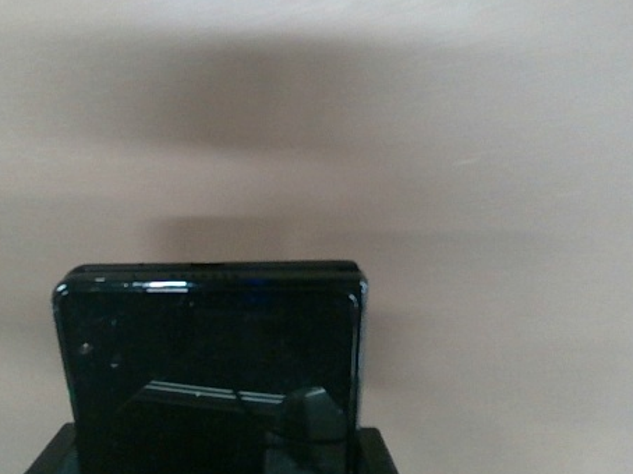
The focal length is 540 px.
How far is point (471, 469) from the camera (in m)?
0.220
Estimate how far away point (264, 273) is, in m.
0.121
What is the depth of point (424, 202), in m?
0.180
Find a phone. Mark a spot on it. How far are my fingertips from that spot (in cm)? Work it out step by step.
Where the fingertips would meet: at (225, 446), depth ≈ 16.4 cm
Phone: at (212, 374), depth ≈ 12.8 cm
Ahead = object depth − fingertip depth = 12.8 − 16.4 = -3.6 cm
Right of the fingertips ≈ -0.1 cm
Down from the fingertips ≈ -3.0 cm
Straight-line distance = √(ahead² + right² + down²) = √((-3.6)² + (-0.1)² + (-3.0)²) = 4.7 cm
